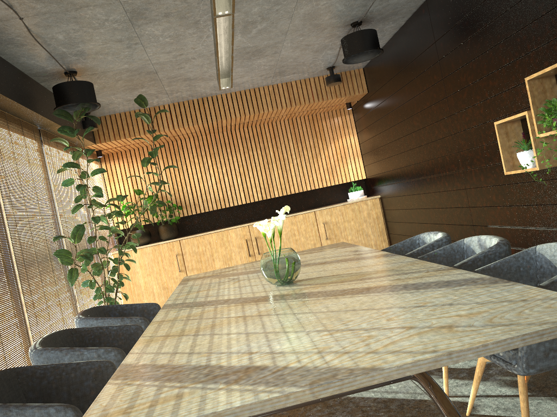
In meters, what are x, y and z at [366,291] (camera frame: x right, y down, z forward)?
(0.48, 0.45, 2.62)

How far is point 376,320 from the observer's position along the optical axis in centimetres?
204

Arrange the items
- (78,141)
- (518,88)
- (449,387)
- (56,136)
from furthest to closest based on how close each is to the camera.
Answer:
(78,141) → (56,136) → (518,88) → (449,387)

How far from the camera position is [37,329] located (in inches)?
192

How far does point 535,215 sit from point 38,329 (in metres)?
4.97

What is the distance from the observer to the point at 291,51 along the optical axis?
6.57 m

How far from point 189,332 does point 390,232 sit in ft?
21.8

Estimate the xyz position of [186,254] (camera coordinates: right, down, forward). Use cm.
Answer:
(-162, 82, 847)

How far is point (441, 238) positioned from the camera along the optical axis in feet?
13.8

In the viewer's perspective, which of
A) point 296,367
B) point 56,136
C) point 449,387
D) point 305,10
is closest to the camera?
point 296,367

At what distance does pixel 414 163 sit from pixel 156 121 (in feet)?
13.7

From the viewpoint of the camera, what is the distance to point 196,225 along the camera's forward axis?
9.30 m

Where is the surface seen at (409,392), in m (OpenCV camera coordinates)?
(0.92, 1.30, 3.41)

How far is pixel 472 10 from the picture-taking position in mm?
4775

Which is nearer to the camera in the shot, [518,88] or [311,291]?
[311,291]

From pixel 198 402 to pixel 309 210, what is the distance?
730 centimetres

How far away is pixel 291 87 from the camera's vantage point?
8.17m

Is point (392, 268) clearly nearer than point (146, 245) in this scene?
Yes

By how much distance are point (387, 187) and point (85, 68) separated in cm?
513

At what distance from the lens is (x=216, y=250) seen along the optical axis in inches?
336

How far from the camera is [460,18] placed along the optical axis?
503 cm

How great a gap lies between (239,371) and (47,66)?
4.77m

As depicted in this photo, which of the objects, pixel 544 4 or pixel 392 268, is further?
pixel 544 4
